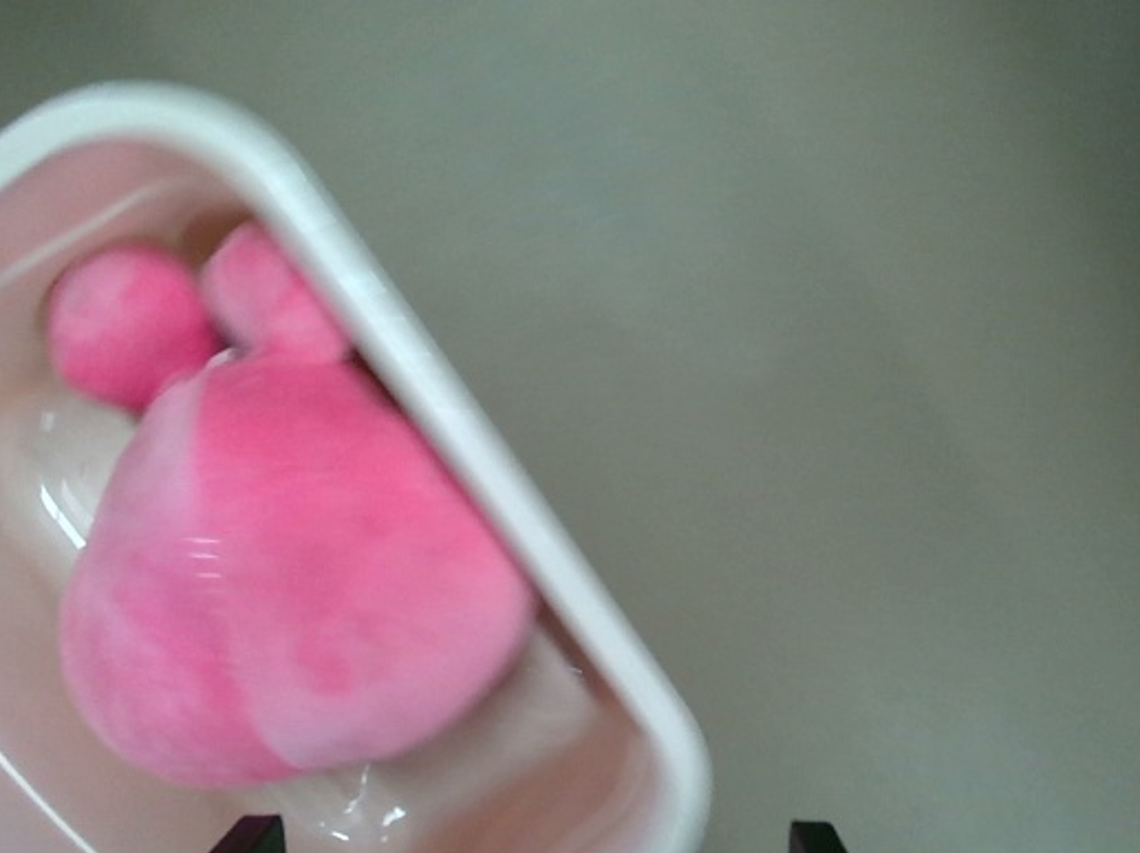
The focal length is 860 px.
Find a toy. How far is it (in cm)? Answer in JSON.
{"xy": [292, 600], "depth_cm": 28.6}
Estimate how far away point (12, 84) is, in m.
0.376
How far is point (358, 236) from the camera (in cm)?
40.1
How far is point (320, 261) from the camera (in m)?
0.289
